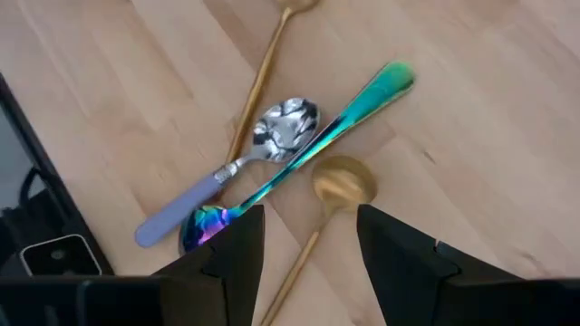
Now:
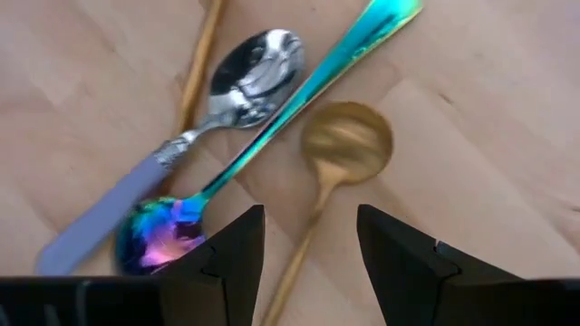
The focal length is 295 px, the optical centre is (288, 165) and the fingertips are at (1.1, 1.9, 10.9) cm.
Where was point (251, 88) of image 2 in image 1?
[281, 135]
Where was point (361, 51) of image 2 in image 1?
[363, 115]
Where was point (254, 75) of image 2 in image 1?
[283, 127]
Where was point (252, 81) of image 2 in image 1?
[282, 130]
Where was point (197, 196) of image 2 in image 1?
[239, 206]
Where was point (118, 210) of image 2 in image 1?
[186, 208]
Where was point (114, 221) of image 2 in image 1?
[183, 215]
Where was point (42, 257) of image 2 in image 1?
[138, 232]
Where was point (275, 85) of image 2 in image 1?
[297, 135]
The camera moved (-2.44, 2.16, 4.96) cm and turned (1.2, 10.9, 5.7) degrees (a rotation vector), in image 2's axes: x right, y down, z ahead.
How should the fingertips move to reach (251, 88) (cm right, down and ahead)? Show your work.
Match in image 1: (281, 135)
Lens distortion: small
Without the rotation = (281, 135) rotated by (-1.2, -10.9, -5.7) degrees = (221, 144)
Parallax in y = 144 - 88 = 56 px
Pixels from centre = 144 - 165 = -21 px
Depth = (focal length * move down - pixels from centre * move ahead) / parallax = (295 * 2.16 - (-21) * 4.96) / 56 = (637.2 - (-104.16)) / 56 = 741.36 / 56 = 13.2 cm
Right of the camera = (x - centre x) * depth / focal length = (251 - 288) * 13.2 / 295 = -1.7 cm
Down from the camera = (y - centre y) * depth / focal length = (88 - 165) * 13.2 / 295 = -3.4 cm
From the fingertips = (right, down, depth) - fingertips = (-1.7, -3.4, 13.2) - (1.1, 1.9, 10.9) = (-2.8, -5.3, 2.3) cm
If I closed now, would that point be between the fingertips? no
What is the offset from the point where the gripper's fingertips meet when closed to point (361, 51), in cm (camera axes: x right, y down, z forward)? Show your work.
Match in image 1: (363, 115)
Lens distortion: small
Without the rotation = (363, 115) rotated by (-1.2, -10.9, -5.7) degrees = (300, 118)
Parallax in y = 118 - 51 = 67 px
Pixels from centre = 118 - 165 = -47 px
Depth = (focal length * move down - pixels from centre * move ahead) / parallax = (295 * 2.16 - (-47) * 4.96) / 67 = (637.2 - (-233.12)) / 67 = 870.32 / 67 = 13.0 cm
Right of the camera = (x - centre x) * depth / focal length = (361 - 288) * 13.0 / 295 = 3.2 cm
Down from the camera = (y - centre y) * depth / focal length = (51 - 165) * 13.0 / 295 = -5.0 cm
From the fingertips = (right, down, depth) - fingertips = (3.2, -5.0, 13.0) - (1.1, 1.9, 10.9) = (2.1, -6.9, 2.1) cm
If I closed now, would that point be between the fingertips? no
